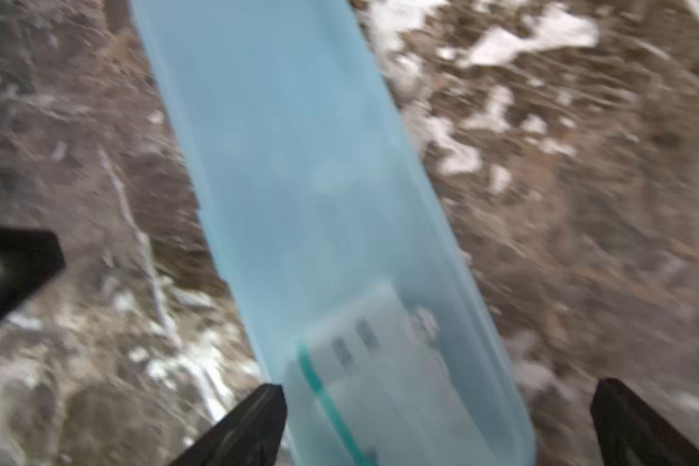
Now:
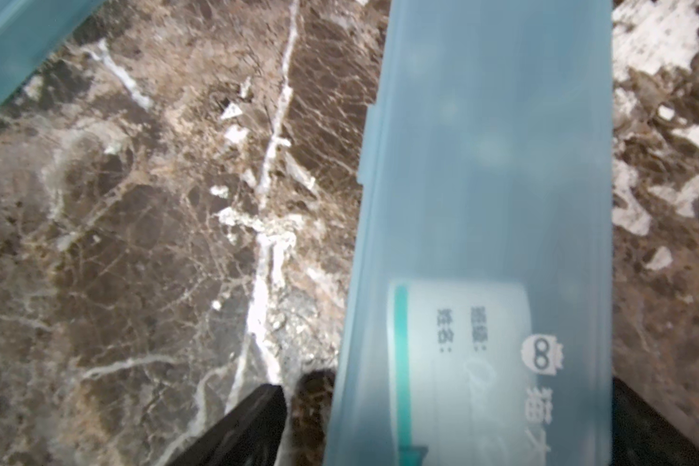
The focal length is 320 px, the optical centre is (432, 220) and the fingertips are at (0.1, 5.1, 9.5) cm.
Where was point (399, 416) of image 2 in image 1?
[344, 439]
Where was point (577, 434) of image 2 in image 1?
[476, 367]
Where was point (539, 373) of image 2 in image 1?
[426, 342]
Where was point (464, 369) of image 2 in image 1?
[371, 374]
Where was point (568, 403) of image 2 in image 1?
[457, 350]
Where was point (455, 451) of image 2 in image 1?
[395, 436]
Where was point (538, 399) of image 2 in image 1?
[435, 360]
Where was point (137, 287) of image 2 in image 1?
out of view
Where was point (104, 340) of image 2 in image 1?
out of view
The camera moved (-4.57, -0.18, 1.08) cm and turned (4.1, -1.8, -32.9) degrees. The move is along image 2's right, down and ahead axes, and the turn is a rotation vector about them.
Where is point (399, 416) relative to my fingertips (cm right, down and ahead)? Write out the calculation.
Same point in image 1: (344, 439)
Lens distortion: small
With the camera's turn undone = (344, 439) rotated by (-4.1, 1.8, 32.9) degrees = (236, 385)
Shift in x = 236 - 399 = -163 px
Pixels from centre = 236 - 432 = -196 px
Depth = (focal length · move right - pixels from centre · move ahead) / shift = (320 · (-4.57) - (-196) · 1.08) / (-163) = (-1462.4 - (-211.68)) / (-163) = -1250.72 / (-163) = 7.7 cm
Right of the camera ≈ -0.8 cm
Down from the camera ≈ 4.4 cm
Offset = (right, down, depth) - fingertips = (-0.8, 4.4, 7.7) - (0.1, 5.1, 9.5) = (-0.9, -0.7, -1.8) cm
Would the fingertips close on that exact spot? maybe
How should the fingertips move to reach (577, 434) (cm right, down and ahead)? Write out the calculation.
Same point in image 1: (476, 367)
Lens distortion: small
With the camera's turn undone = (476, 367) rotated by (-4.1, 1.8, 32.9) degrees = (391, 398)
Shift in x = 391 - 577 = -186 px
Pixels from centre = 391 - 432 = -41 px
Depth = (focal length · move right - pixels from centre · move ahead) / shift = (320 · (-4.57) - (-41) · 1.08) / (-186) = (-1462.4 - (-44.28)) / (-186) = -1418.12 / (-186) = 7.6 cm
Right of the camera ≈ 3.5 cm
Down from the camera ≈ 4.8 cm
Offset = (right, down, depth) - fingertips = (3.5, 4.8, 7.6) - (0.1, 5.1, 9.5) = (3.4, -0.3, -1.9) cm
Would the fingertips close on that exact spot? maybe
